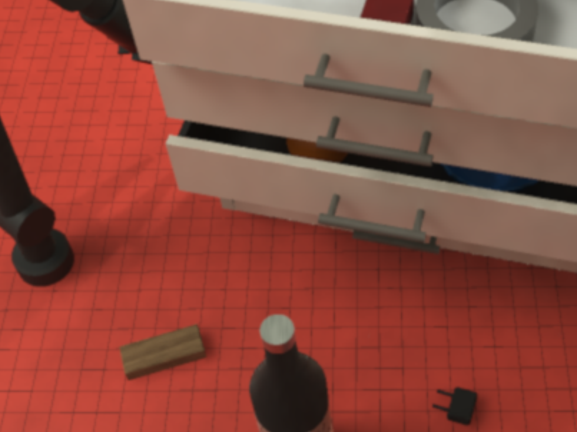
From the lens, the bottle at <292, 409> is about 92.9cm away.
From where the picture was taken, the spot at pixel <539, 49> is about 76.0cm away.
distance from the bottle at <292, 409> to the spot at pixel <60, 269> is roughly 45.4cm
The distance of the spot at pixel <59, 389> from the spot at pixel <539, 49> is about 71.8cm.
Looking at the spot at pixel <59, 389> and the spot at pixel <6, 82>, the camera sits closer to the spot at pixel <59, 389>.
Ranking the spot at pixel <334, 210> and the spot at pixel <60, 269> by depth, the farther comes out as the spot at pixel <60, 269>.
